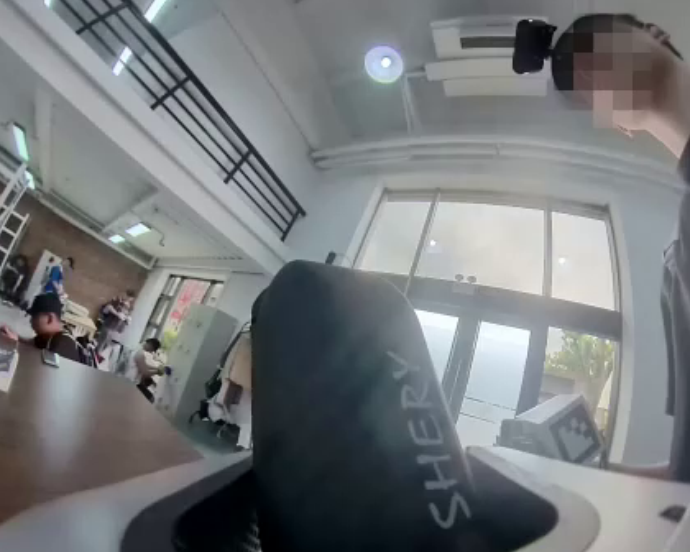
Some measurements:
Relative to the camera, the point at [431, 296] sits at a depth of 293.6 centimetres.
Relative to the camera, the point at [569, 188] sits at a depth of 265.4 centimetres.
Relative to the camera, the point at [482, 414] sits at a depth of 201.7 centimetres.
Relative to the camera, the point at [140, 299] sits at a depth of 614.9 centimetres.
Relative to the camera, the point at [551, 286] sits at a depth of 235.3 centimetres.
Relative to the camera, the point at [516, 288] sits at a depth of 254.6 centimetres.
